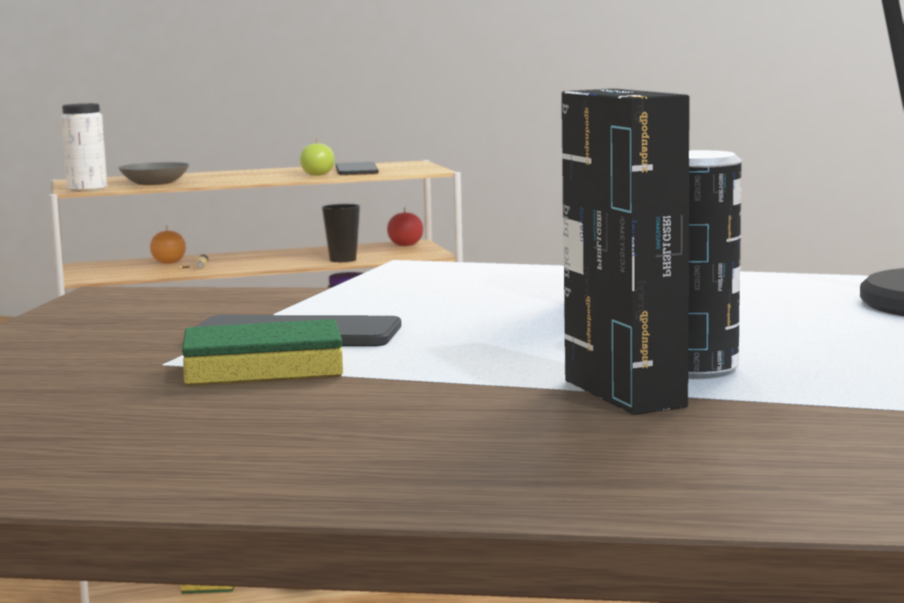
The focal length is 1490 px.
Q1. Out of the spot at pixel (331, 335) and the box located at (626, 246), which one is the farther away?
(a) the spot at pixel (331, 335)
(b) the box located at (626, 246)
A1. a

Q2. Using depth, how far is the spot at pixel (134, 1) from the sponge located at (262, 352)?
(a) 667.3 centimetres
(b) 1040.8 centimetres
(c) 427.8 centimetres
(d) 274.3 centimetres
A2. c

Q3. what is distance of the spot at pixel (814, 73) to the camera
(a) 180.1 centimetres
(b) 384.8 centimetres
A3. b

